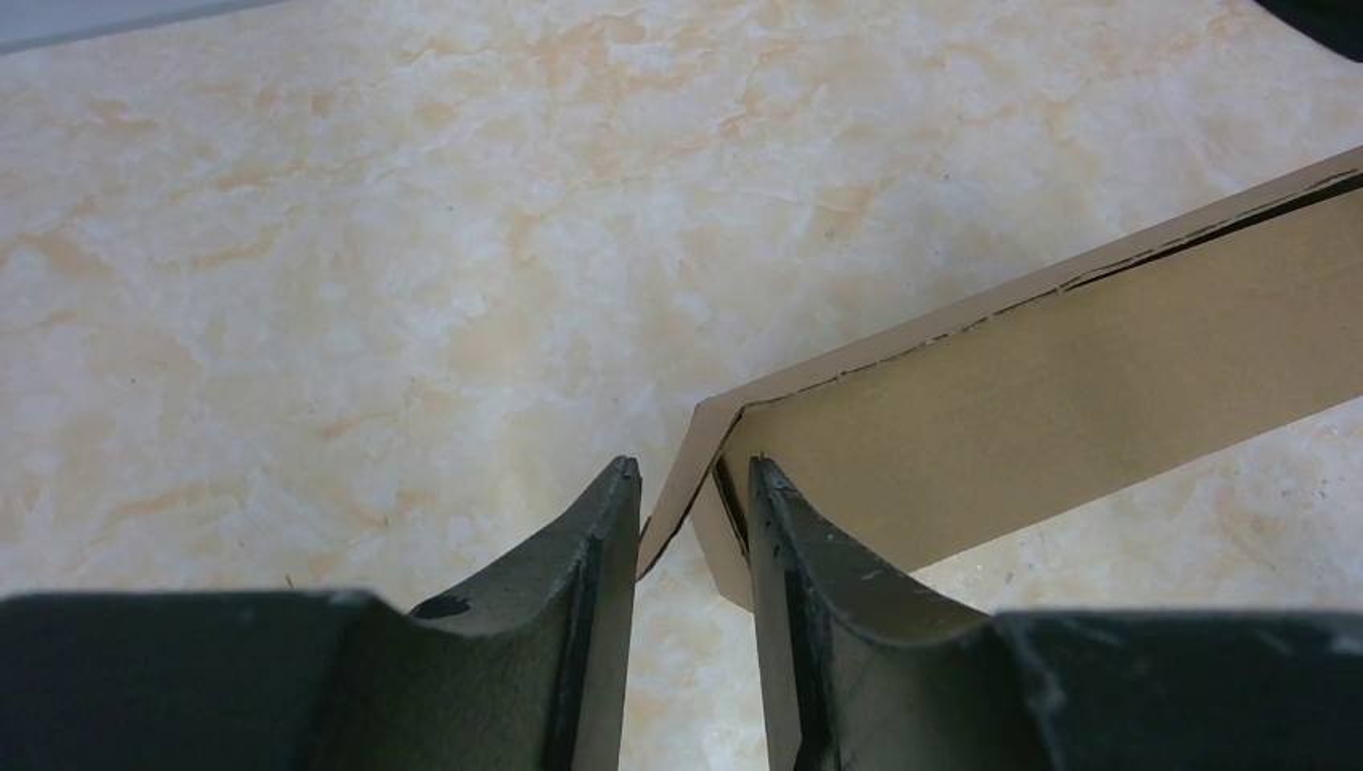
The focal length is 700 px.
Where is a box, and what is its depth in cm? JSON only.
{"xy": [1156, 349], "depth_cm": 20.6}
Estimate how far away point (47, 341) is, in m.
0.394
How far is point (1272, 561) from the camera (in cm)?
36.9
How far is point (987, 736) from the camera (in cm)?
3.6
